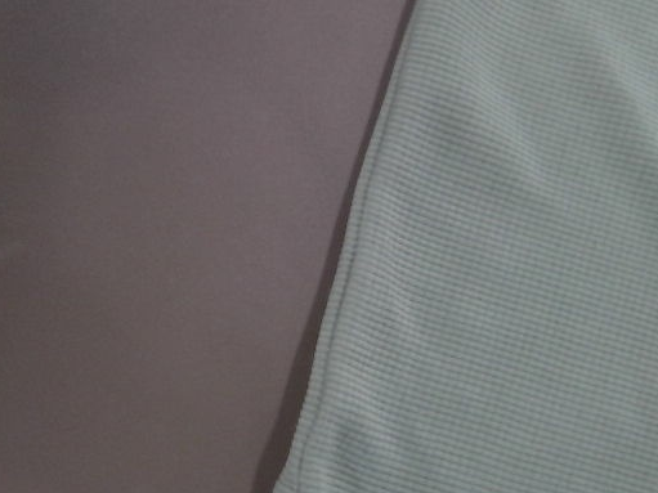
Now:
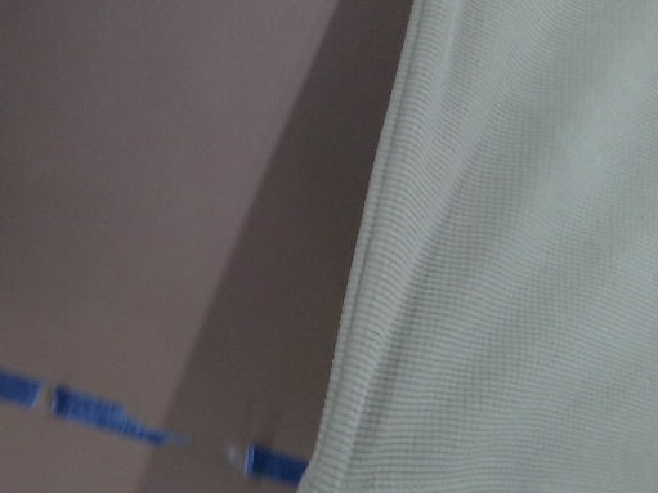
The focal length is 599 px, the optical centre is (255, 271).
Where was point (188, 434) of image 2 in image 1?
out of view
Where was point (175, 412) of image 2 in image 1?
out of view
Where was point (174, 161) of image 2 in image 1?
[165, 333]
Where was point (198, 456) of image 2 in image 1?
out of view
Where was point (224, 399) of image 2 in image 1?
out of view
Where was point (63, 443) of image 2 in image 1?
out of view
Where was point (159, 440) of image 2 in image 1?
out of view
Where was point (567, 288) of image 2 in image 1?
out of view
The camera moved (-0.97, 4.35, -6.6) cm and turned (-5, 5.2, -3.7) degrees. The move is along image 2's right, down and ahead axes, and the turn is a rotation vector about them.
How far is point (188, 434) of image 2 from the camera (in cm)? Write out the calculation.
Same point in image 1: out of view, so can't triangulate
Estimated depth ≈ 23.1 cm
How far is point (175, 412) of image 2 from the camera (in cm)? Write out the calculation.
Same point in image 1: out of view, so can't triangulate
Estimated depth ≈ 23.1 cm
